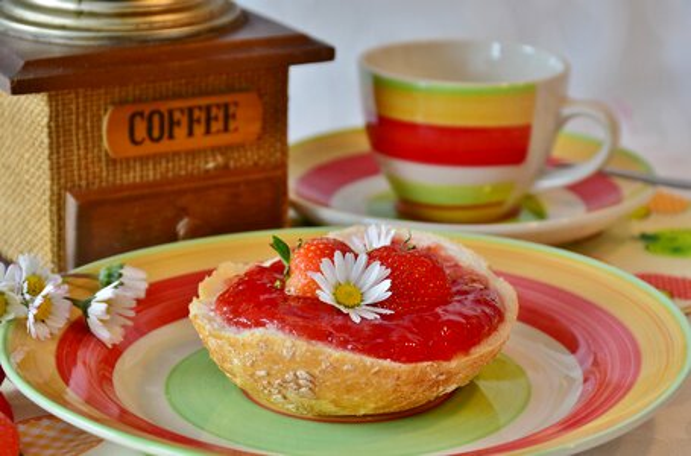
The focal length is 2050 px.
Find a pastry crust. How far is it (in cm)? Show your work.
Pixel: (336, 367)
Endpoints: (211, 357), (500, 348)
Size in pixels = √((500 − 211)² + (357 − 348)²) = 289 px
Real size ≈ 8.4 cm
Distance from the camera = focal length × real size ÷ size in pixels = 2050 × 8.4 ÷ 289 = 59.6 cm
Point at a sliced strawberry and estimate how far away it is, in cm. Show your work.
Pixel: (412, 278)
Endpoints: (374, 250), (442, 304)
Size in pixels = √((442 − 374)² + (304 − 250)²) = 87 px
Real size ≈ 2.6 cm
Distance from the camera = focal length × real size ÷ size in pixels = 2050 × 2.6 ÷ 87 = 61.3 cm
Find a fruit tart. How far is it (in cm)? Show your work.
Pixel: (354, 323)
Endpoints: (199, 332), (515, 310)
Size in pixels = √((515 − 199)² + (332 − 310)²) = 317 px
Real size ≈ 9.4 cm
Distance from the camera = focal length × real size ÷ size in pixels = 2050 × 9.4 ÷ 317 = 60.8 cm
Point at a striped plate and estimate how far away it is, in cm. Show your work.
Pixel: (542, 215)
Endpoints: (290, 181), (643, 202)
Size in pixels = √((643 − 290)² + (202 − 181)²) = 354 px
Real size ≈ 14.1 cm
Distance from the camera = focal length × real size ÷ size in pixels = 2050 × 14.1 ÷ 354 = 81.7 cm
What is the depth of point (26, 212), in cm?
71.8
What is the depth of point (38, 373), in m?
0.60
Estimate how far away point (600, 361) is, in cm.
64.7
